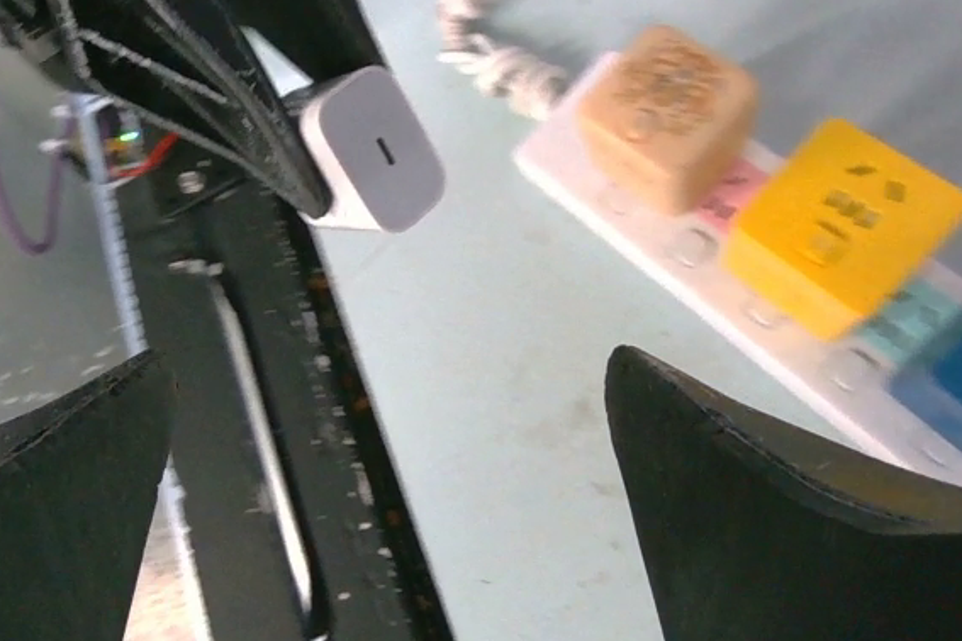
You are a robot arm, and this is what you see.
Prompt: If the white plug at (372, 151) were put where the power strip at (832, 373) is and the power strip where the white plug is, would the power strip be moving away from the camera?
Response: no

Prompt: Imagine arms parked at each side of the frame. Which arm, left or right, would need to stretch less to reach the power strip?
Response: right

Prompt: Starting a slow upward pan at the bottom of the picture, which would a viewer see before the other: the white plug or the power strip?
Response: the power strip

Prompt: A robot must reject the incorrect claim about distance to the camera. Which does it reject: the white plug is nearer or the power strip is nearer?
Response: the power strip is nearer

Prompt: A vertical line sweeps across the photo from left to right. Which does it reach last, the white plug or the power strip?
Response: the power strip

